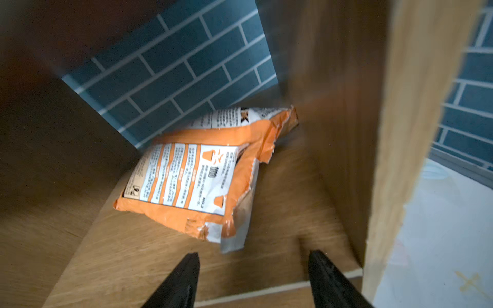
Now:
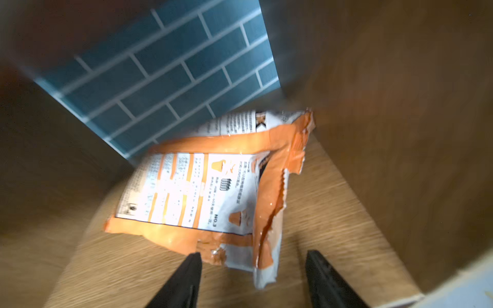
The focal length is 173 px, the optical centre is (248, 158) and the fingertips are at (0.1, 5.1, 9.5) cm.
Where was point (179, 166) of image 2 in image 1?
[175, 154]
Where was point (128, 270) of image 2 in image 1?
[131, 242]
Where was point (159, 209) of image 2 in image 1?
[158, 192]
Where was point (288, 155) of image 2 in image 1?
[260, 146]
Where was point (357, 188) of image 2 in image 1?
[327, 179]
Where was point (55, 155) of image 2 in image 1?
[78, 141]
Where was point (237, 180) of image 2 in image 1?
[223, 169]
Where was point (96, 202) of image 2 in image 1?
[111, 186]
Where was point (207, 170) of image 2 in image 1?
[199, 159]
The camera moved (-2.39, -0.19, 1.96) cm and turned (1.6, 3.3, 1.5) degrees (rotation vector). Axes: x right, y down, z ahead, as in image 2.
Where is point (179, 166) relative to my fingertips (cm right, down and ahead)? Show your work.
In image 1: (175, 154)
Lens distortion: small
With the camera's turn undone = (175, 154) rotated by (-1.6, -3.3, -1.5) degrees = (163, 161)
Parallax in x = 163 - 179 = -16 px
Pixels from centre = 163 - 248 = -85 px
Depth = (focal length * move right - pixels from centre * move ahead) / parallax = (173 * (-2.39) - (-85) * 1.96) / (-16) = (-413.47 - (-166.6)) / (-16) = -246.87 / (-16) = 15.4 cm
Right of the camera = (x - centre x) * depth / focal length = (179 - 248) * 15.4 / 173 = -6.1 cm
Down from the camera = (y - centre y) * depth / focal length = (166 - 158) * 15.4 / 173 = 0.7 cm
Offset = (right, down, depth) - fingertips = (-6.1, 0.7, 15.4) - (0.1, 5.1, 9.5) = (-6.2, -4.4, 5.9) cm
If I closed now, would that point be between the fingertips? no
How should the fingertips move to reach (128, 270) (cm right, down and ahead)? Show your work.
In image 1: (131, 242)
Lens distortion: small
With the camera's turn undone = (131, 242) rotated by (-1.6, -3.3, -1.5) degrees = (116, 255)
Parallax in y = 255 - 270 = -15 px
Pixels from centre = 255 - 158 = 97 px
Depth = (focal length * move down - pixels from centre * move ahead) / parallax = (173 * (-0.19) - 97 * 1.96) / (-15) = (-32.87 - 190.12) / (-15) = -222.99 / (-15) = 14.9 cm
Right of the camera ~ -10.4 cm
Down from the camera ~ 9.0 cm
Offset = (right, down, depth) - fingertips = (-10.4, 9.0, 14.9) - (0.1, 5.1, 9.5) = (-10.5, 3.9, 5.4) cm
If I closed now, would that point be between the fingertips? no
